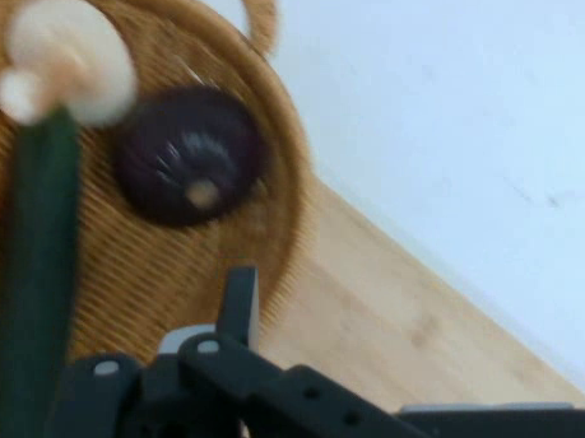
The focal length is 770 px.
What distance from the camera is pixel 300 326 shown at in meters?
0.457

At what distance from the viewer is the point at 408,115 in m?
0.517

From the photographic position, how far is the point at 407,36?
1.763 ft

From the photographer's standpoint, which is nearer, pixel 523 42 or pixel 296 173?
pixel 296 173

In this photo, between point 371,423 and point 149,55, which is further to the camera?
point 149,55

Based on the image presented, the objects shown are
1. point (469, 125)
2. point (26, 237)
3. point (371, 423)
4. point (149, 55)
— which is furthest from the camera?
point (469, 125)

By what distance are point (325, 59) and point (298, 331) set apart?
18.8 centimetres

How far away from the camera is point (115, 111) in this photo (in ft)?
1.409

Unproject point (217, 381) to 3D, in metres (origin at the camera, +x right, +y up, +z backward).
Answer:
(-0.012, -0.026, -0.127)

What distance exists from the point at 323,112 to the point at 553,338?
20.4cm

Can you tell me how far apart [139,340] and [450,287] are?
0.192m

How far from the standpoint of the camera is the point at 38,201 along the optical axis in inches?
15.34

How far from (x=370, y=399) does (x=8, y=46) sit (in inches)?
11.26

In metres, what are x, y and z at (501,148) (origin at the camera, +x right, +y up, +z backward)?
(0.142, 0.048, -0.522)

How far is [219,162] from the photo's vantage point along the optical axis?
1.305ft

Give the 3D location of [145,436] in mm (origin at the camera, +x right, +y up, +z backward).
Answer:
(-24, -36, -128)

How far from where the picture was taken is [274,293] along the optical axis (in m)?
0.377

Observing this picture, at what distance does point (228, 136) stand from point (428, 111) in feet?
0.583

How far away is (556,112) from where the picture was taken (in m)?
0.538

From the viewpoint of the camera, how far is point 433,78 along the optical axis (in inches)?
20.88

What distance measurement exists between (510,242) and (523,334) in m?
0.059

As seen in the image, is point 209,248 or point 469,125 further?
point 469,125

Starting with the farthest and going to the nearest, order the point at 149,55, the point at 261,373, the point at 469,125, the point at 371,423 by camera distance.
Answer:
the point at 469,125, the point at 149,55, the point at 261,373, the point at 371,423
